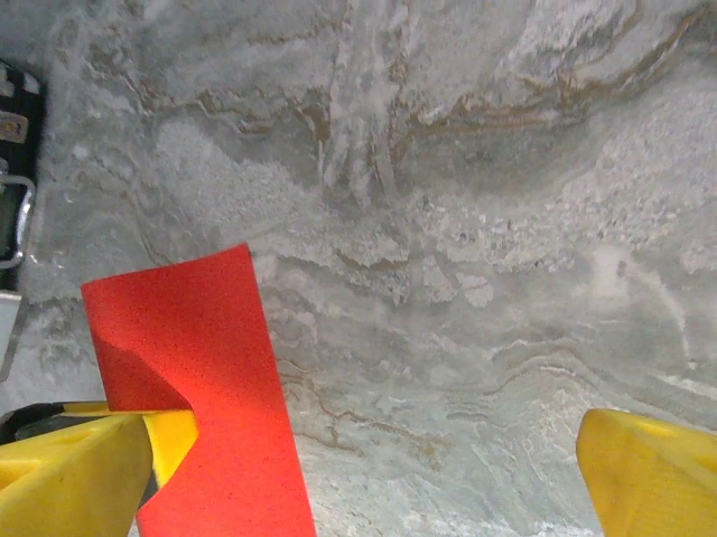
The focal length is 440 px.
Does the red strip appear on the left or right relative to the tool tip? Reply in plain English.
To grasp the red strip, the jaws have to slide left.
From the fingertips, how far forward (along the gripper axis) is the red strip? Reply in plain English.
Only counting the approach direction, the red strip is forward of the fingertip plane by 14.1 cm.
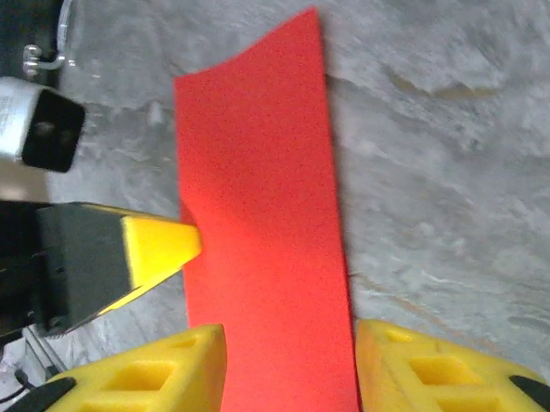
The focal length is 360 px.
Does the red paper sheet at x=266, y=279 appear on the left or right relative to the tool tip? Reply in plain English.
To grasp the red paper sheet, the jaws have to slide left.
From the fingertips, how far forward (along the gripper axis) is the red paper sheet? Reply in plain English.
Only counting the approach direction, the red paper sheet is forward of the fingertip plane by 6.9 cm.
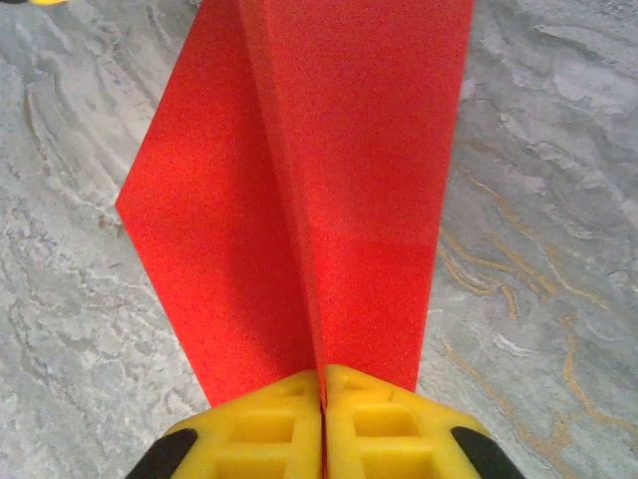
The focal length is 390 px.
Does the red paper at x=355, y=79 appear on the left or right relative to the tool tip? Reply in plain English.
To grasp the red paper at x=355, y=79, the jaws have to slide right.
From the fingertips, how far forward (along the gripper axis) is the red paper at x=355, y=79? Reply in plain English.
Only counting the approach direction, the red paper at x=355, y=79 is forward of the fingertip plane by 6.1 cm.
